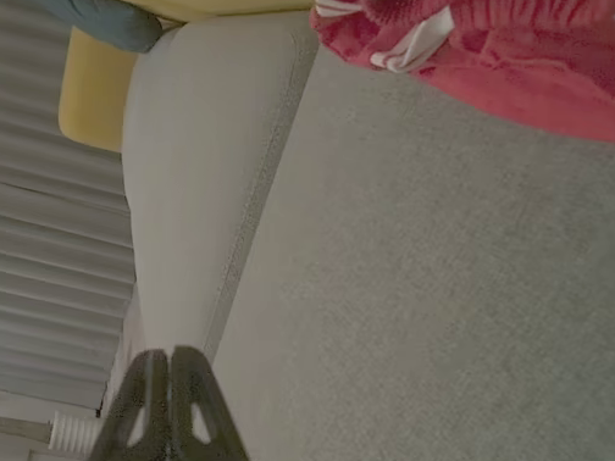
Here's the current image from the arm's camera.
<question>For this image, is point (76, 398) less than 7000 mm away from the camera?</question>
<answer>Yep</answer>
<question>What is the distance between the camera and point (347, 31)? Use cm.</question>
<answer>27.4 cm</answer>
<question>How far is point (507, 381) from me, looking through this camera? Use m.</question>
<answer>0.192 m</answer>
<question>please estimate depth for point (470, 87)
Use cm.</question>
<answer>23.7 cm</answer>
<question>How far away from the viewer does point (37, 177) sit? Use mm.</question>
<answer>3645 mm</answer>
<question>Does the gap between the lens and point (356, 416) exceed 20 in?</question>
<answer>Nope</answer>
